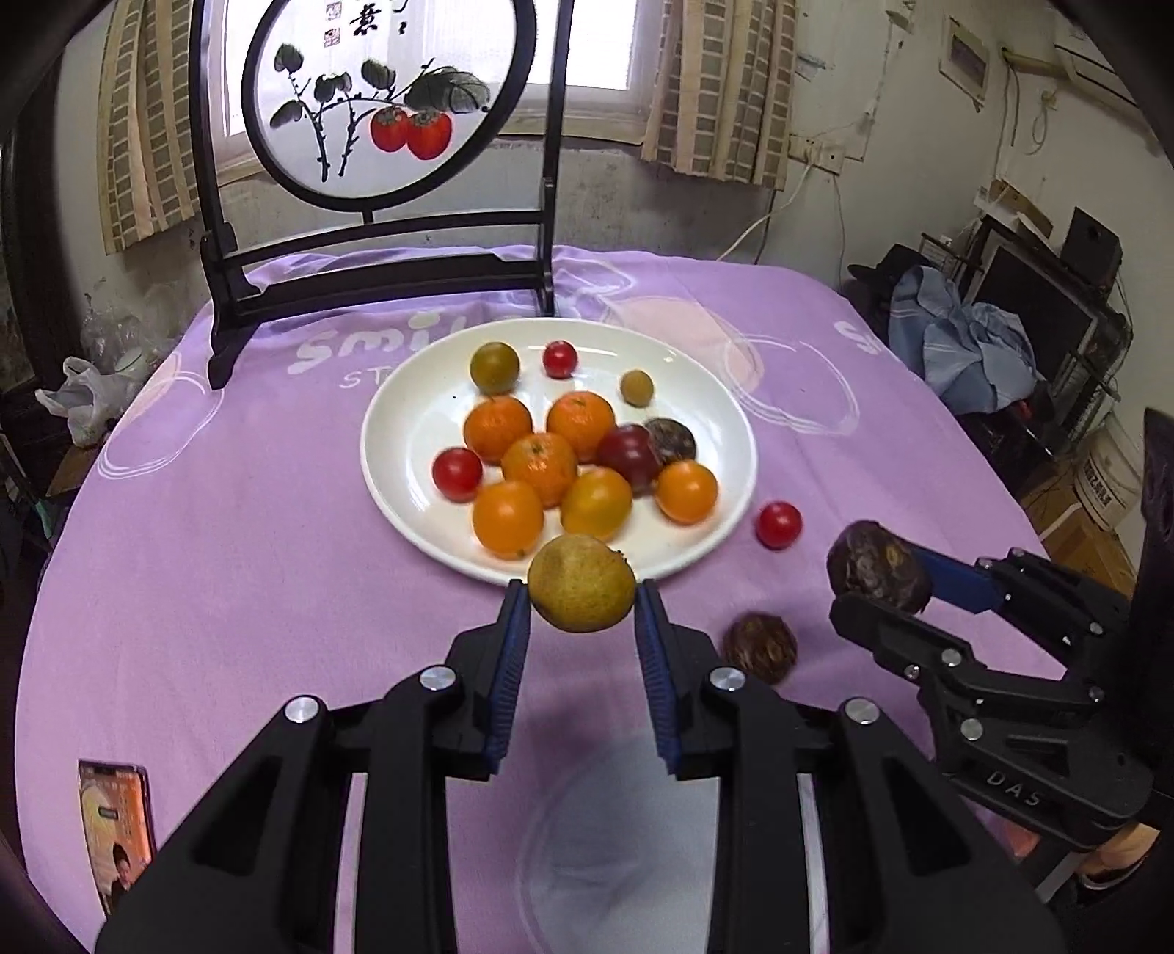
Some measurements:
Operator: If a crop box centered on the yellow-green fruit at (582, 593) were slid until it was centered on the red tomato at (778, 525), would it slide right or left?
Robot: right
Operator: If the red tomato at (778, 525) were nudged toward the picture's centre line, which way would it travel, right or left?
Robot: left
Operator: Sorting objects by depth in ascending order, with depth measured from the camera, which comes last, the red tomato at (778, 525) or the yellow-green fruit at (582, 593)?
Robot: the red tomato
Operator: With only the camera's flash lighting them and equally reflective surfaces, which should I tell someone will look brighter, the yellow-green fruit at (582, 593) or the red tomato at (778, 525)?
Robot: the yellow-green fruit
